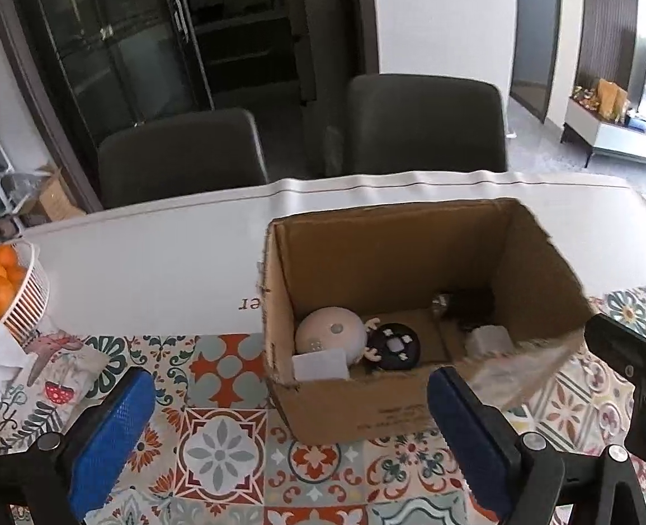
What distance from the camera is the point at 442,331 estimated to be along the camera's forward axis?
1.159 ft

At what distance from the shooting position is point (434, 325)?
362 millimetres

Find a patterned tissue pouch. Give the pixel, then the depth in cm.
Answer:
(38, 385), 27.2 cm

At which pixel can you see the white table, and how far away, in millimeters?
(161, 258), 483 millimeters

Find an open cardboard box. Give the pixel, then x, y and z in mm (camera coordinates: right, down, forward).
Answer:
(339,410), at (12, 97, 213)

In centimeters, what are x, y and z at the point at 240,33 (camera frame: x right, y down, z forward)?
(-68.6, -206.8, 252.3)

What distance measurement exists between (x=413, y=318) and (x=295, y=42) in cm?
139.9

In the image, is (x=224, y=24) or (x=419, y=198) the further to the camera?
(x=224, y=24)

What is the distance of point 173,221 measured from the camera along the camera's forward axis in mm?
544

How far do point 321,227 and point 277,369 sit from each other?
133mm

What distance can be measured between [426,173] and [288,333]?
41.1 centimetres

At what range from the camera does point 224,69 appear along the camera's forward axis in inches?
108.89

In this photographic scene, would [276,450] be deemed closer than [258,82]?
Yes

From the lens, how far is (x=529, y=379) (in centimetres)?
22.5

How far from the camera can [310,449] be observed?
0.290m

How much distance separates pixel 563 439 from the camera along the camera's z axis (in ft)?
0.855

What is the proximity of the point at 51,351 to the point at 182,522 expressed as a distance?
0.815 ft

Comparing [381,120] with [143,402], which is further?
[381,120]

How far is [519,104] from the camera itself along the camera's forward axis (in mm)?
2692

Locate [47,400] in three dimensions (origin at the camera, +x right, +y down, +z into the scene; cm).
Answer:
(-30.8, 15.5, 27.3)
